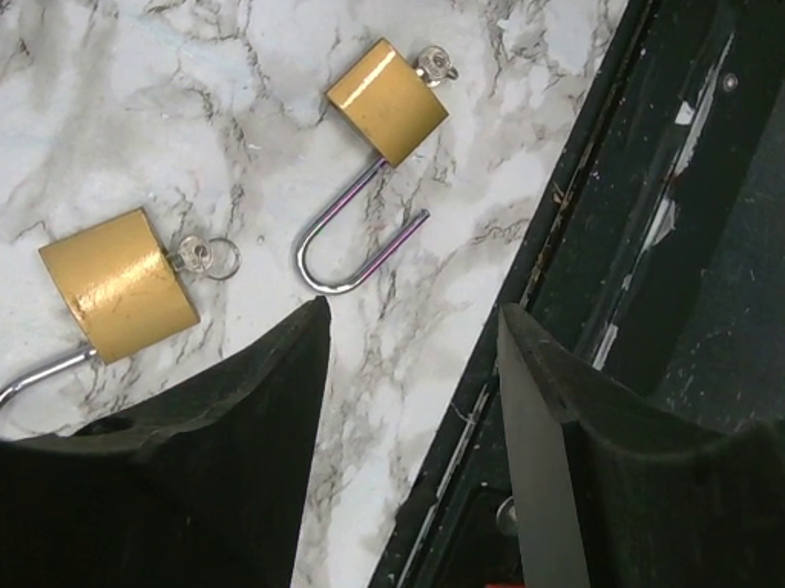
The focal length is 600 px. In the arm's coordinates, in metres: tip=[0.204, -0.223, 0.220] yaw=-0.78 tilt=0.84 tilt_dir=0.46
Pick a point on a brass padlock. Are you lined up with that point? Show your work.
Brass padlock: at (114, 273)
Going straight down, the gripper lands at: (306, 247)
Gap right in the image ≈ -0.096 m
Gap up in the image ≈ -0.008 m
Image right, in the arm's axes = (cos(yaw), sin(yaw)) = (cos(-0.78), sin(-0.78)) = (0.711, -0.703)
Image up, in the arm's axes = (-sin(yaw), cos(yaw)) = (0.703, 0.711)
Move = gap right × image right + gap up × image up = -0.096 × (0.711, -0.703) + (-0.008) × (0.703, 0.711) = (-0.074, 0.062) m
Goal = tip + move = (0.204, -0.223) + (-0.074, 0.062) = (0.130, -0.161) m
Distance to move = √((-0.074)² + 0.062²) = 0.097 m
Lined up (within 0.02 m)? 0.097 ≥ 0.02, so no
